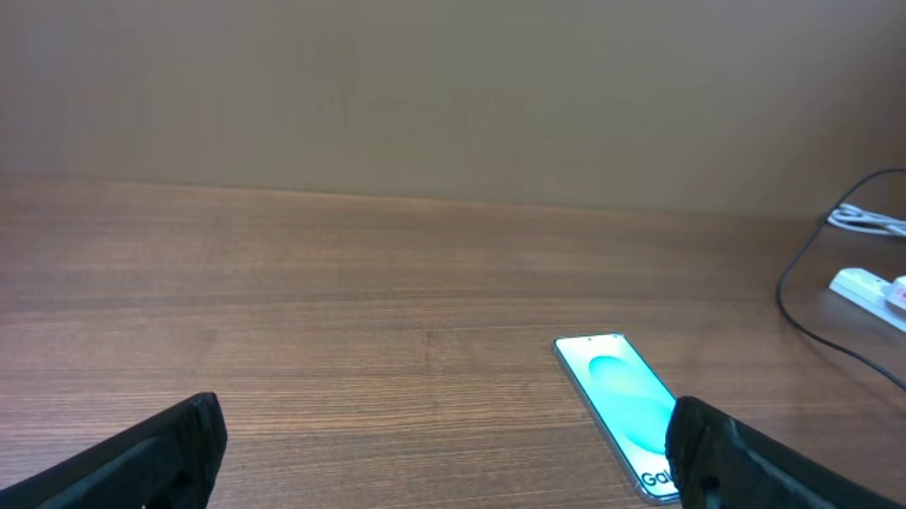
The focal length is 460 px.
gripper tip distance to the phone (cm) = 28.4
